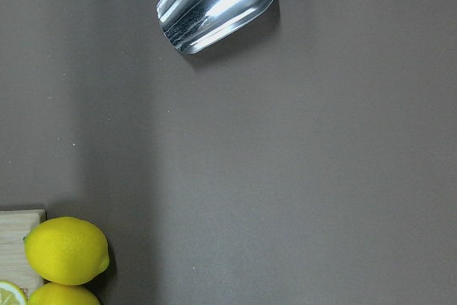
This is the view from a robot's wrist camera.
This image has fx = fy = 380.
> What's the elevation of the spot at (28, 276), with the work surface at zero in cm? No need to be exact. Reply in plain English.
The spot at (28, 276) is 2 centimeters above the work surface.
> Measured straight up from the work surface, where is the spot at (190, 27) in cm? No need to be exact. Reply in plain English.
Relative to the work surface, the height of the spot at (190, 27) is 2 centimeters.
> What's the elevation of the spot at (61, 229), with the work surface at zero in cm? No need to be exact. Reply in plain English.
The spot at (61, 229) is 5 centimeters above the work surface.
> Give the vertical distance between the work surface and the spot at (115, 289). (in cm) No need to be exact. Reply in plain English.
Measured up from the work surface, the spot at (115, 289) is at 0 centimeters.
